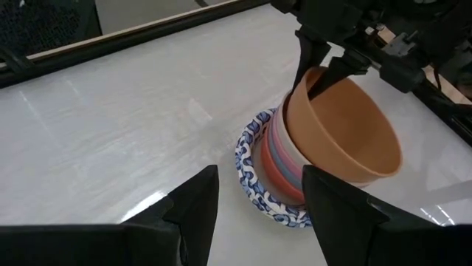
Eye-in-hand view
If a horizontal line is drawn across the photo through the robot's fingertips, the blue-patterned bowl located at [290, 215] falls below it.
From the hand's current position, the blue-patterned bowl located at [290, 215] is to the right.
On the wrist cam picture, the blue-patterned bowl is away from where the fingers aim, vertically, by 10.6 centimetres down.
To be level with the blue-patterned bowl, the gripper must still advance 10.6 centimetres.
